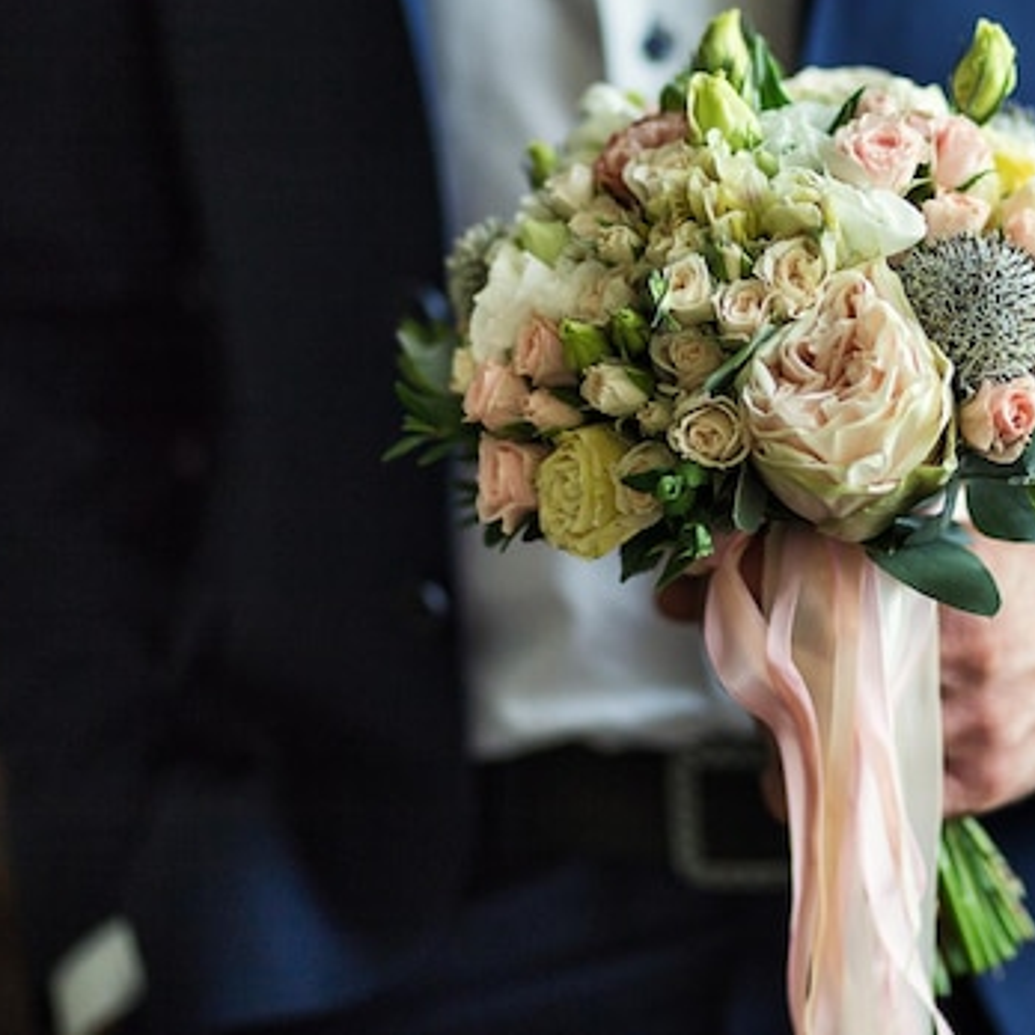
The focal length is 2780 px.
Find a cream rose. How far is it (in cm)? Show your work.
Pixel: (852, 408)
Endpoints: (840, 536), (863, 269)
Size in pixels = sqrt((863 - 840)**2 + (536 - 269)**2) = 268 px
Physical size ~ 6.4 cm
Distance from the camera = focal length * physical size / size in pixels = 2780 * 6.4 / 268 = 66.4 cm
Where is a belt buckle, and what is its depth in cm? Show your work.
Pixel: (706, 816)
Endpoints: (694, 747), (745, 890)
Size in pixels = sqrt((745 - 694)**2 + (890 - 747)**2) = 152 px
Physical size ~ 5.0 cm
Distance from the camera = focal length * physical size / size in pixels = 2780 * 5.0 / 152 = 91.4 cm
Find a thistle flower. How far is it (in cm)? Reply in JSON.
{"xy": [982, 307], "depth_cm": 66.9}
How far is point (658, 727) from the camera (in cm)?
91.4
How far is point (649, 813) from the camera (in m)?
0.936
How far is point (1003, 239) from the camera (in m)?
0.686
